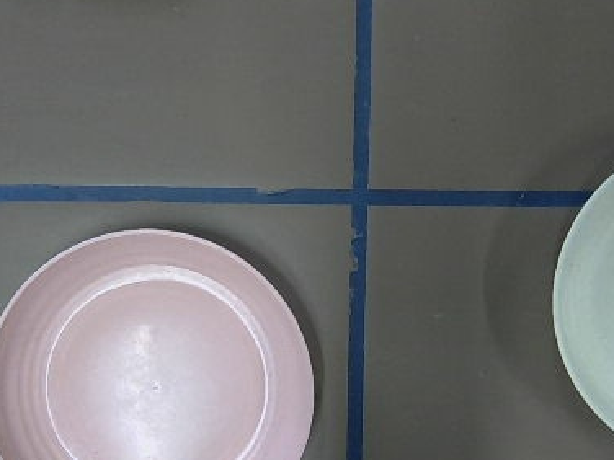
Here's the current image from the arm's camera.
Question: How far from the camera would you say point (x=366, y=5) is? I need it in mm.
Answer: about 484 mm

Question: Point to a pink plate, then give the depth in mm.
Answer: (x=149, y=392), 478 mm

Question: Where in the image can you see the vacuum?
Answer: I can't spot any vacuum.

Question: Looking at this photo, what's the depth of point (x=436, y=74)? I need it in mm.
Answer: about 485 mm

